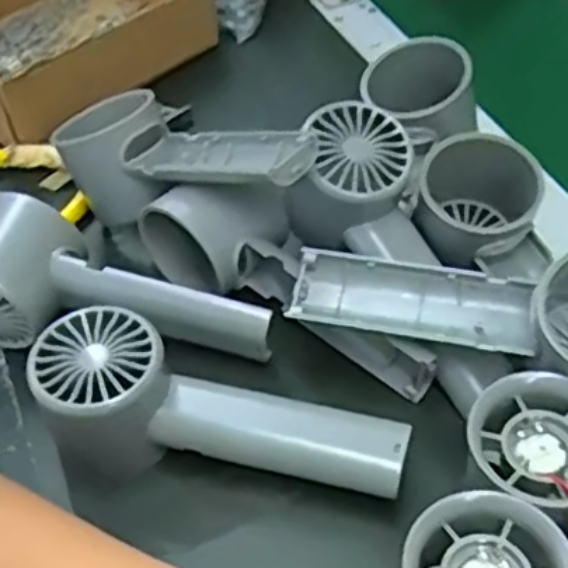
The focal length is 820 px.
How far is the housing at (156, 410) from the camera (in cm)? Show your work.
Edge pixels: (30, 351), (394, 499)
Actual size ≈ 16.4 cm
Apparent size = √((394 − 30)² + (499 − 351)²) = 393 px
Depth = focal length × actual size / apparent size = 820 × 16.4 / 393 = 34.2 cm
